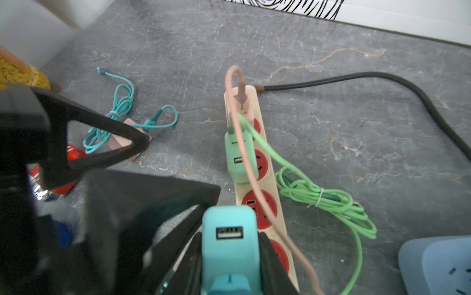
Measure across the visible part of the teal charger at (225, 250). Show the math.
Real size ≈ 2.5 cm
Edge pixels: (201, 250), (259, 250)
Size in pixels = 259 - 201 = 58 px
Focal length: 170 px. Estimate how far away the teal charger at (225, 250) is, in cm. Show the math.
Distance from the camera = focal length × real size / size in pixels = 170 × 2.5 / 58 = 7.3 cm
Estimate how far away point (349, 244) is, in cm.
17.5
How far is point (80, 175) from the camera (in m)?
0.131
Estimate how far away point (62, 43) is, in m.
0.412
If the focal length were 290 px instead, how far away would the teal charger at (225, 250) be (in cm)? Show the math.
Distance from the camera = focal length × real size / size in pixels = 290 × 2.5 / 58 = 12.5 cm
